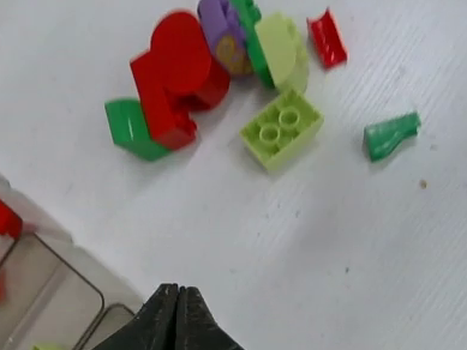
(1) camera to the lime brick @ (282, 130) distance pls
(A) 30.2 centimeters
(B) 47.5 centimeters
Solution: A
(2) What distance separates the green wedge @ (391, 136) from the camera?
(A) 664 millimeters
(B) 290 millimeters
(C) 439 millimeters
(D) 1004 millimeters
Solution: B
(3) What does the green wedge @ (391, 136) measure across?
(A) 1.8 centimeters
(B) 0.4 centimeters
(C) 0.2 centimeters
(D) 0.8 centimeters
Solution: A
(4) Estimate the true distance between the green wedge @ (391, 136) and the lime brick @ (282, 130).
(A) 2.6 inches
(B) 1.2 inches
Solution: A
